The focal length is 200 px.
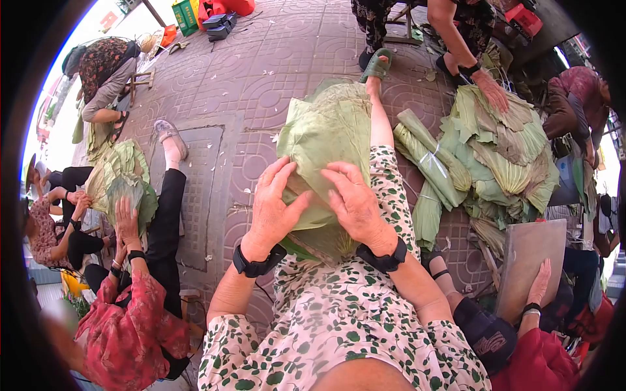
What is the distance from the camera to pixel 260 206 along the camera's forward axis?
29.9 centimetres

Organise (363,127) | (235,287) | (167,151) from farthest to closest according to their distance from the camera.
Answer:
1. (167,151)
2. (363,127)
3. (235,287)

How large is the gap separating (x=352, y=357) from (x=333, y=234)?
0.761 feet

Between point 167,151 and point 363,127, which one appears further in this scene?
point 167,151

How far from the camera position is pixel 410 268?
1.034 feet

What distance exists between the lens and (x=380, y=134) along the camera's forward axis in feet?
1.993

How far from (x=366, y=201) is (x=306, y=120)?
0.175 metres

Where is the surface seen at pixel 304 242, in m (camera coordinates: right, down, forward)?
(-0.043, 0.070, 0.368)

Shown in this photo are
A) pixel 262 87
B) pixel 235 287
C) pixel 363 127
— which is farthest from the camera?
pixel 262 87

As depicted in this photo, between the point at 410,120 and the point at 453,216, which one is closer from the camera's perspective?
the point at 410,120

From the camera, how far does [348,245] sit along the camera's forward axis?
39.1cm

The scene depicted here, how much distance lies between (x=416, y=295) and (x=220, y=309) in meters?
0.349

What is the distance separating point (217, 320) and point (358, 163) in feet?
1.175

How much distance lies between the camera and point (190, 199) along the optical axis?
0.735 meters

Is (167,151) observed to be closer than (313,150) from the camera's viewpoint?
No

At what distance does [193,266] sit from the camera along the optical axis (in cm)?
71.0

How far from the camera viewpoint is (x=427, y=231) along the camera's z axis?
0.624 metres

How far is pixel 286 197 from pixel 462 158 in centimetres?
69.5

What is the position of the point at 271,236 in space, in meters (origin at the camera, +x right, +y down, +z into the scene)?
(-0.086, 0.048, 0.297)

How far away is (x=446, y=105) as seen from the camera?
78.3 cm

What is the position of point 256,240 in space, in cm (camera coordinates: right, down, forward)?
(-11.2, 5.6, 29.6)

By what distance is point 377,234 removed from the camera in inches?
11.96

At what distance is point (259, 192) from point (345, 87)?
0.239m
